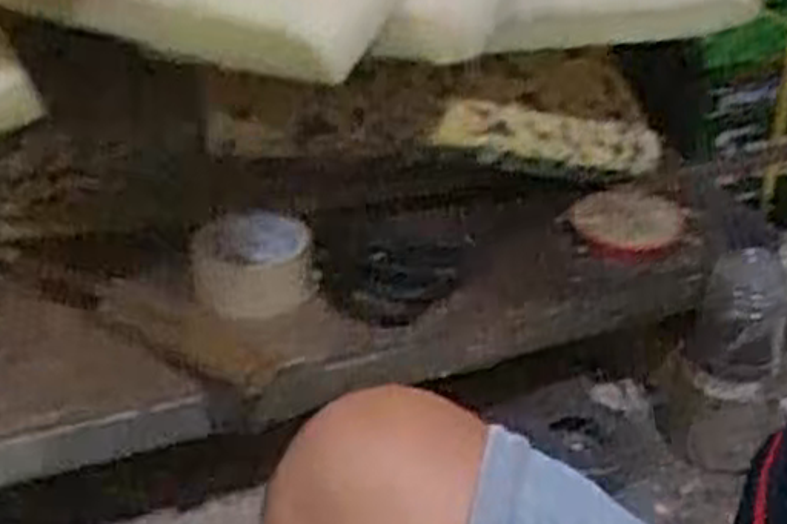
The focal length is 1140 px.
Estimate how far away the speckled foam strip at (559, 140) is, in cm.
108.9
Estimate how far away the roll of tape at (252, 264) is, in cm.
95.4
